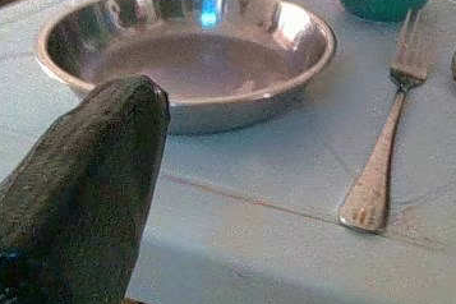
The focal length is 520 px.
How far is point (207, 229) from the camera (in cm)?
18.6
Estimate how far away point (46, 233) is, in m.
0.058
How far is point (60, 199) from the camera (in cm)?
6.2
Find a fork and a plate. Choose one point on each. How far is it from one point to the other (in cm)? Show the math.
Fork: pixel (364, 210), depth ≈ 20.1 cm
Plate: pixel (230, 54), depth ≈ 32.2 cm
Difference in the image plane ≈ 9.2 cm
Depth difference = 32.2 - 20.1 = 12.1 cm
Straight-line distance = √(difference in the image plane² + depth difference²) = √(9.2² + 12.1²) = 15.2 cm
